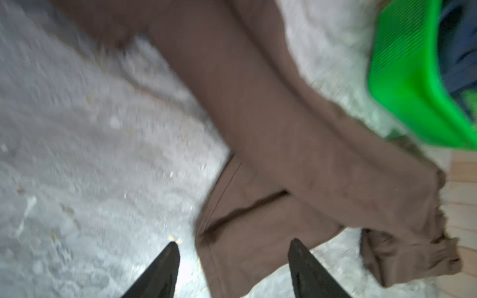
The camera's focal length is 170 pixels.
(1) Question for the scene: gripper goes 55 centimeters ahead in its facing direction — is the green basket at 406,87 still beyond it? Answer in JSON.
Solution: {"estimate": false}
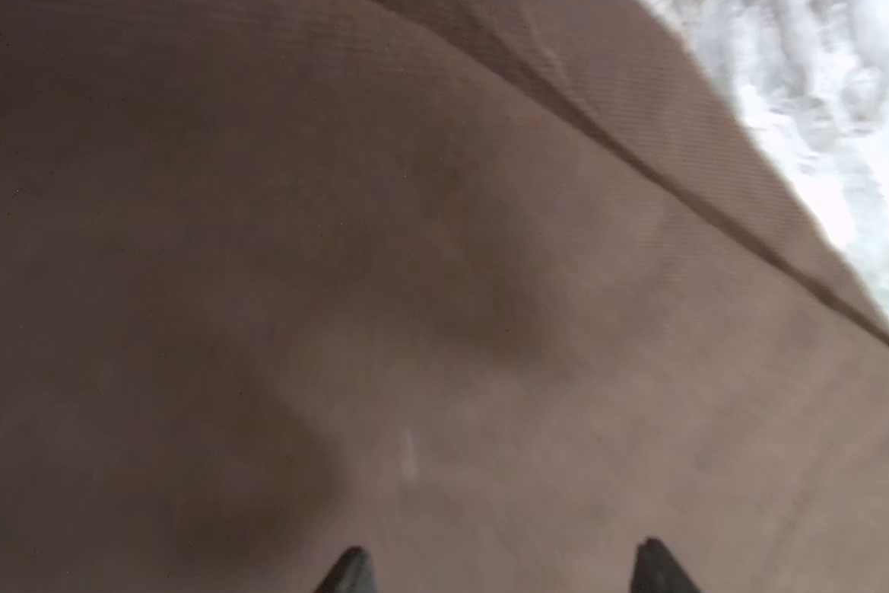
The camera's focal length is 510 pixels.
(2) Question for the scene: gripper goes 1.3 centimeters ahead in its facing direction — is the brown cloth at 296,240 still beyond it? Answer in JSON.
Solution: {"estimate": true}
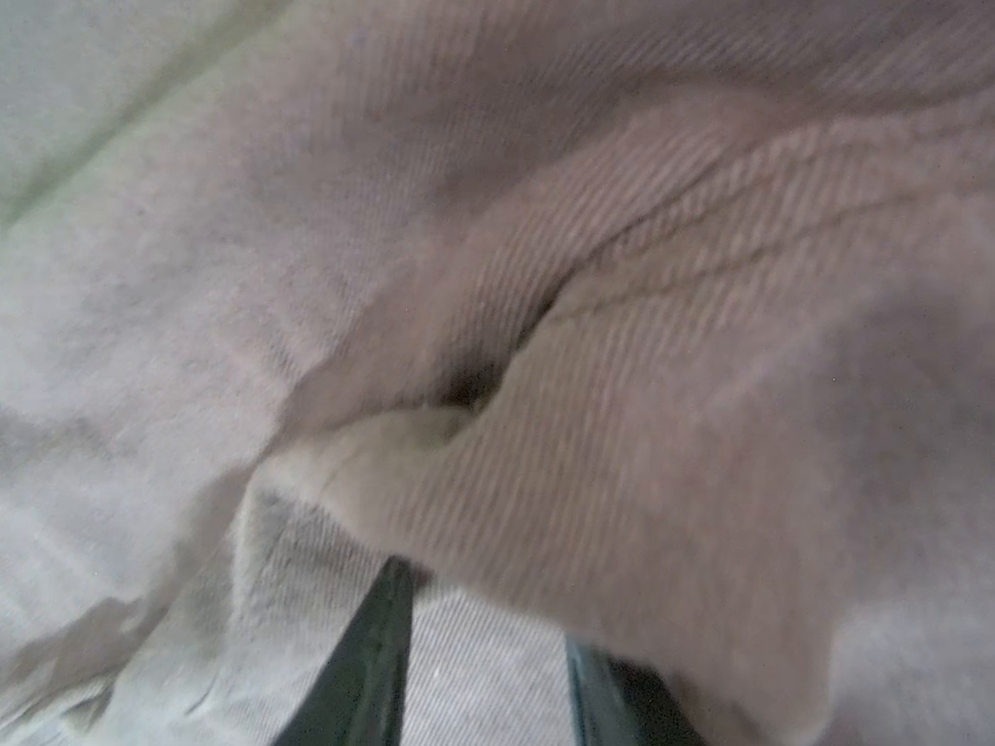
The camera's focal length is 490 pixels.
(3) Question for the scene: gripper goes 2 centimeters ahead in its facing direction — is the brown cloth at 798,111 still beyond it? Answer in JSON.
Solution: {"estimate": false}
